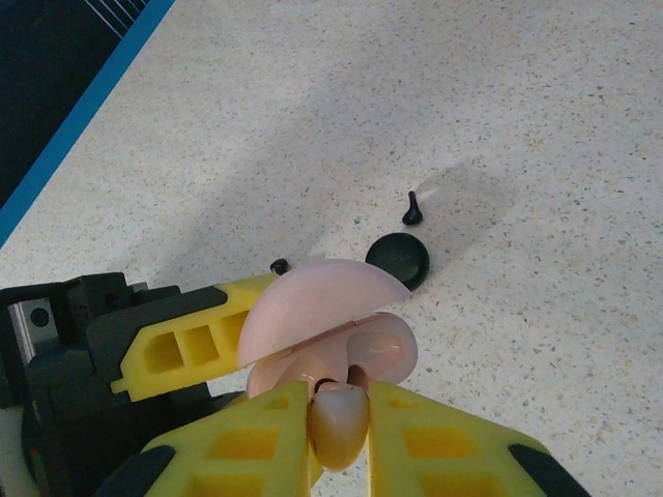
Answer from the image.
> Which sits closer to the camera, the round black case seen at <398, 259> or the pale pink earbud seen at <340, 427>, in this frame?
pale pink earbud
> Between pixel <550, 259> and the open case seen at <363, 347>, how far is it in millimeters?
225
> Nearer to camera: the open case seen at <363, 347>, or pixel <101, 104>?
open case seen at <363, 347>
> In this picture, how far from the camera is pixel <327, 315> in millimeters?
95
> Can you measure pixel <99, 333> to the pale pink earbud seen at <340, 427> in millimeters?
73
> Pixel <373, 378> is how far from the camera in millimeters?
112
